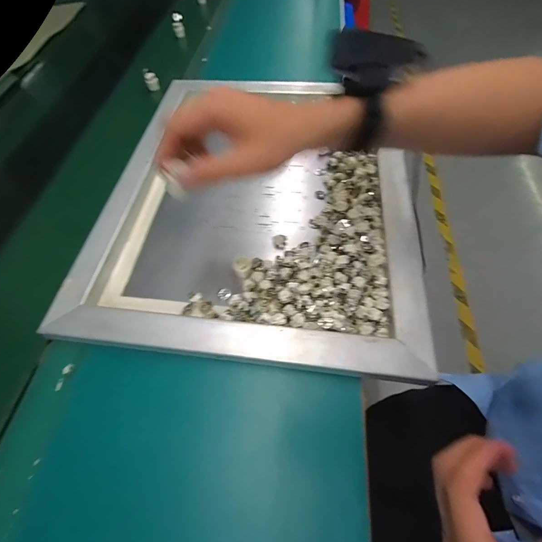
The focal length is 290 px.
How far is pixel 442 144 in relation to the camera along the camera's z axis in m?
0.299

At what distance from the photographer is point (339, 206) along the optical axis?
15.13 inches

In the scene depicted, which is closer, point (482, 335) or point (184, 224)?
point (184, 224)

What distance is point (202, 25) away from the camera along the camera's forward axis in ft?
2.917

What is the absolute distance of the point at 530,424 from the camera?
29.5cm

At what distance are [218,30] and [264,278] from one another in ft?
2.605

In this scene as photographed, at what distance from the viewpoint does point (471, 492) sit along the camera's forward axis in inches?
7.59

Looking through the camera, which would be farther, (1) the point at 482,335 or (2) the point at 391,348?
(1) the point at 482,335

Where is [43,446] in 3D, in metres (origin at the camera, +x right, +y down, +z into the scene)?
(-0.223, 0.172, 0.284)

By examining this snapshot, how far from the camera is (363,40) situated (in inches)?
8.95

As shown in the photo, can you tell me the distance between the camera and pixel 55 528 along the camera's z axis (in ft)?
0.831

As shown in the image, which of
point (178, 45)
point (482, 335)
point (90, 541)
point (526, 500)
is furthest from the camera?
point (482, 335)

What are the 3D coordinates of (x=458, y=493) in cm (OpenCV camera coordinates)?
(12.3, 14.6, 19.4)

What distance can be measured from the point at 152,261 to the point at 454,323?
1.112 m

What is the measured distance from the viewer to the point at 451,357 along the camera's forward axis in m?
1.000

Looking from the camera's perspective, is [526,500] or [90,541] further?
[526,500]

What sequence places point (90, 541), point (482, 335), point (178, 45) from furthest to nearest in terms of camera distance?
1. point (482, 335)
2. point (178, 45)
3. point (90, 541)

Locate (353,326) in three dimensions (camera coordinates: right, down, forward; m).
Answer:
(0.088, 0.060, 0.315)

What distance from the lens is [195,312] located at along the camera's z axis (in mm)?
342

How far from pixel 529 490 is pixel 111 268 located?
51.8cm

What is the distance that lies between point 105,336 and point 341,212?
12.46 inches

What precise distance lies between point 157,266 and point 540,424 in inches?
17.42
